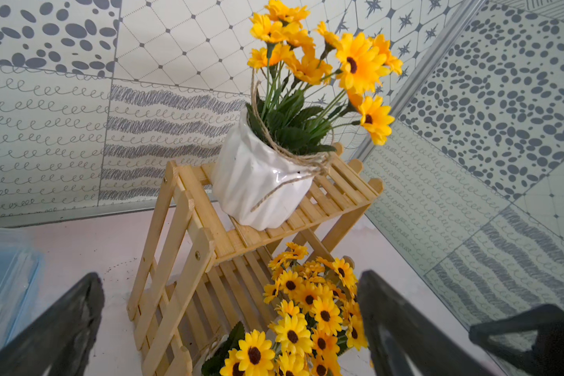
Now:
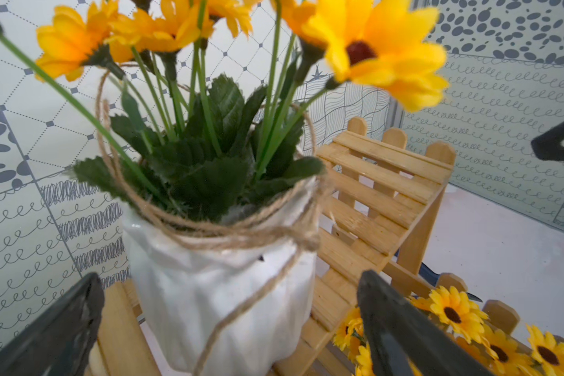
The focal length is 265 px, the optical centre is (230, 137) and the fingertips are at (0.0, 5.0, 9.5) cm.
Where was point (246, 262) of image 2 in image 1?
[293, 171]
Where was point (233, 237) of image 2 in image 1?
[294, 159]
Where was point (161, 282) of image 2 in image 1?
[254, 165]
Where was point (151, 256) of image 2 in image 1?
[254, 153]
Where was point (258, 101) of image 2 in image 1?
[314, 112]
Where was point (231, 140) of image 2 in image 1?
[295, 123]
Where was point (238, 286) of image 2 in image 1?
[285, 178]
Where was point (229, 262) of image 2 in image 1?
[288, 167]
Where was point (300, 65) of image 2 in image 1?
[343, 110]
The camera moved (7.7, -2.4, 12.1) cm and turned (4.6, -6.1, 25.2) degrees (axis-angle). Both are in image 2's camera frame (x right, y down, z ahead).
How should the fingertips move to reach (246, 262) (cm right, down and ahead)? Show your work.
In image 1: (293, 171)
Lens distortion: small
With the camera's turn undone = (293, 171) rotated by (-4.6, 6.1, -25.2) degrees = (337, 156)
Shift in y = 156 - 262 = -106 px
Pixels from centre = 156 - 137 = 19 px
Depth = (focal length × move down - pixels from centre × move ahead) / shift = (265 × (-2.4) - 19 × 12.1) / (-106) = (-636 - 229.9) / (-106) = -865.9 / (-106) = 8.2 cm
Right of the camera ≈ 0.5 cm
Down from the camera ≈ 3.6 cm
From the fingertips = (right, down, depth) - fingertips = (0.5, 3.6, 8.2) - (0.0, 5.0, 9.5) = (0.5, -1.4, -1.3) cm
Between the fingers? no
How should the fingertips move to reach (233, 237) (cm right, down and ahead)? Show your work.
In image 1: (294, 159)
Lens distortion: small
With the camera's turn undone = (294, 159) rotated by (-4.6, 6.1, -25.2) degrees = (333, 144)
Shift in x = 333 - 233 = 100 px
Pixels from centre = 333 - 230 = 103 px
Depth = (focal length × move right - pixels from centre × move ahead) / shift = (265 × 7.7 - 103 × 12.1) / 100 = (2040.5 - 1246.3) / 100 = 794.2 / 100 = 7.9 cm
Right of the camera ≈ 0.1 cm
Down from the camera ≈ 2.8 cm
From the fingertips = (right, down, depth) - fingertips = (0.1, 2.8, 7.9) - (0.0, 5.0, 9.5) = (0.1, -2.2, -1.6) cm
Between the fingers? no
